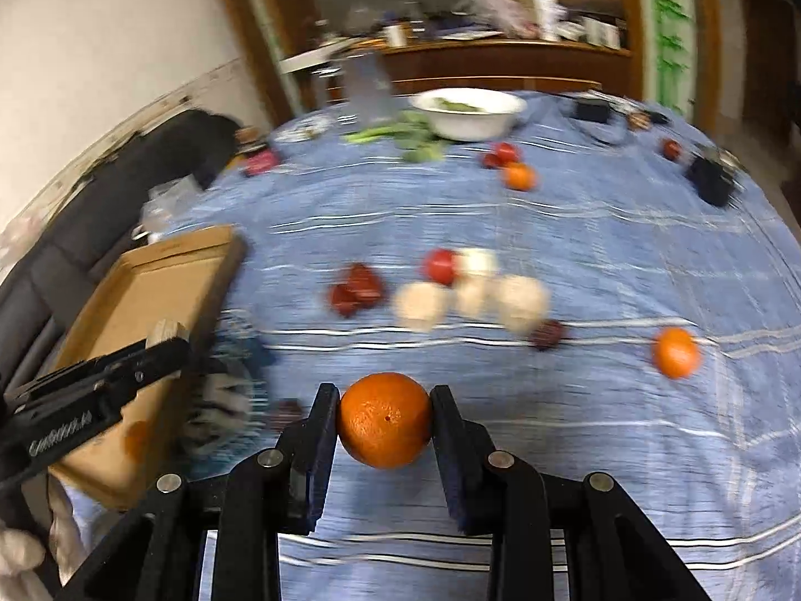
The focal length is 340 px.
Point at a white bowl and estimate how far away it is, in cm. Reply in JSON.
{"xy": [492, 122], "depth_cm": 38.0}
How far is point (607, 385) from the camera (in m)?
0.173
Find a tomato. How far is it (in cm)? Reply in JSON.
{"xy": [440, 268], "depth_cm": 24.7}
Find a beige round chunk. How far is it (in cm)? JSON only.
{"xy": [418, 303], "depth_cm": 23.1}
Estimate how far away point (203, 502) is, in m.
0.065
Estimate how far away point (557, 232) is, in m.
0.272
